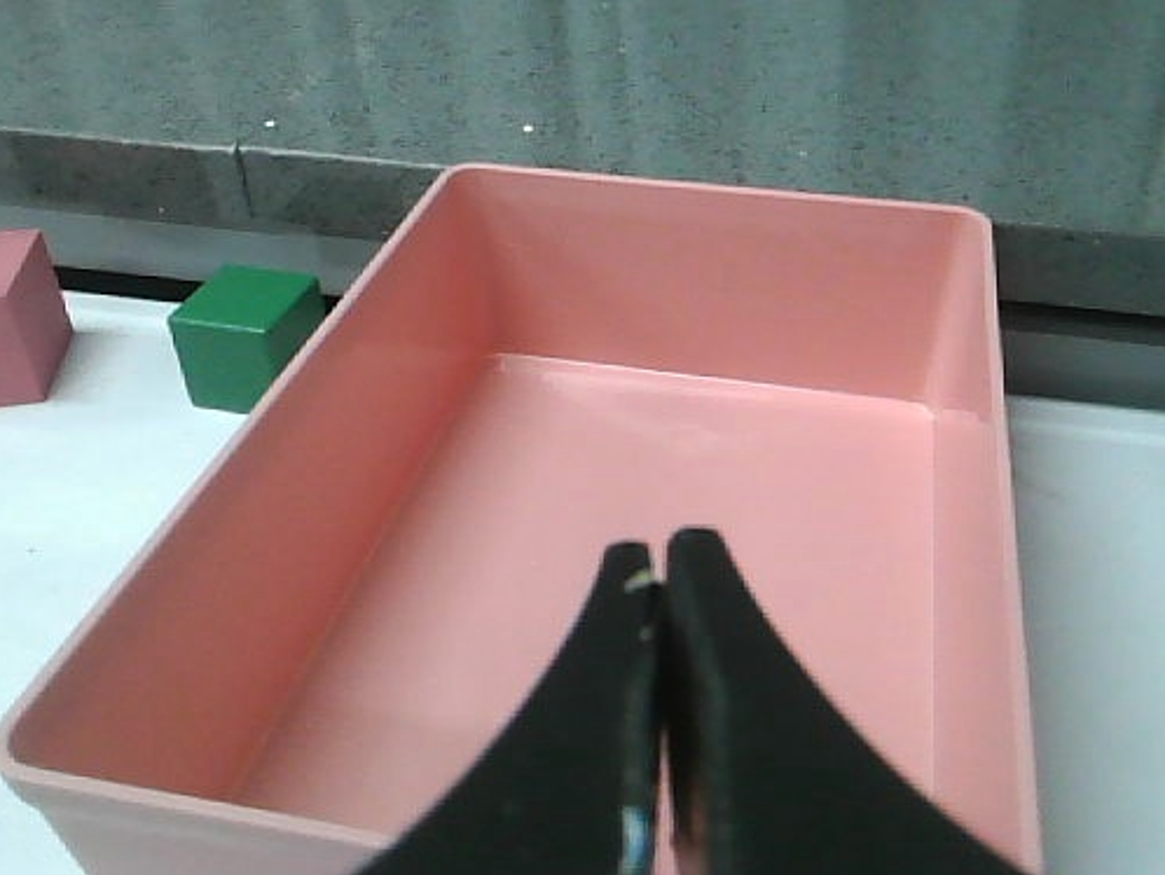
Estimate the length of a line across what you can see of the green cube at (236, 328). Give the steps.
Physical size ≈ 6.8 cm
Edge pixels: (187, 391), (282, 272)
Size in the image = √((282 - 187)² + (391 - 272)²) = 152 px
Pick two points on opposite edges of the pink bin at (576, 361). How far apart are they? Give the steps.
Physical size ≈ 24.9 cm
Edge pixels: (149, 541), (1012, 508)
Size in the image = √((1012 - 149)² + (541 - 508)²) = 864 px
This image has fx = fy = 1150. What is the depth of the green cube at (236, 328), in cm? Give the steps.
Depth = focal length × physical size / size in the image = 1150 × 6.8 / 152 = 51.4 cm
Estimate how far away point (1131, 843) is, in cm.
36.2
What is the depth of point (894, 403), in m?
0.537
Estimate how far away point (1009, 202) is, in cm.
51.9
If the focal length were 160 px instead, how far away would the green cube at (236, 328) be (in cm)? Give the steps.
Depth = focal length × physical size / size in the image = 160 × 6.8 / 152 = 7.2 cm
